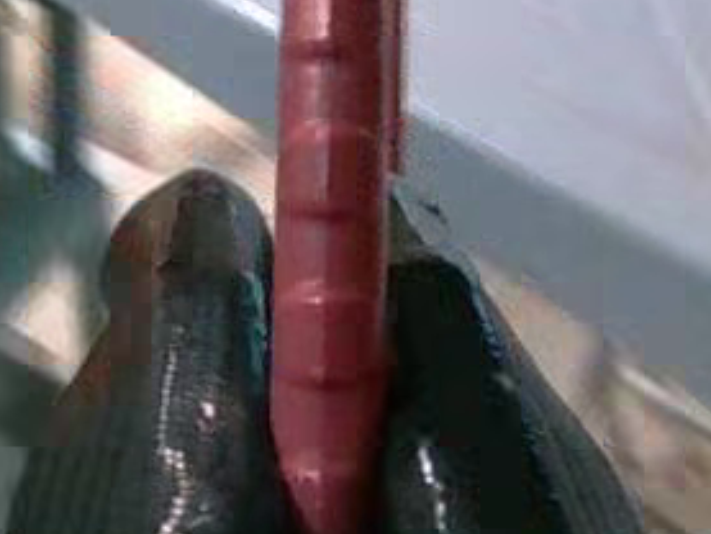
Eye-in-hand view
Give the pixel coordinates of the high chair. can't see any high chair
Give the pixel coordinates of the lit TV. not in view
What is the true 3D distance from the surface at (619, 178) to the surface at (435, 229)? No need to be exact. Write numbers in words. twenty-four centimetres
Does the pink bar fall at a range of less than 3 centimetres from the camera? no
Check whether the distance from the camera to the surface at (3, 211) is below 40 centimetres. no
